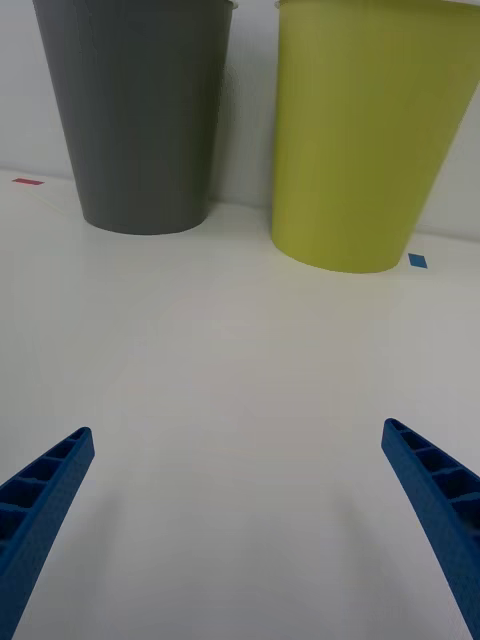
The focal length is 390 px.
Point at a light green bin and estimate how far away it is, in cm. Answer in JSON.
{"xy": [366, 130], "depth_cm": 33.4}
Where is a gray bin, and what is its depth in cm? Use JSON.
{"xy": [141, 110], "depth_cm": 37.6}
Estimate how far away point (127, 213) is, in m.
0.44
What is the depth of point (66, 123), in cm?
40.6
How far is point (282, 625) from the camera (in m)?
0.15
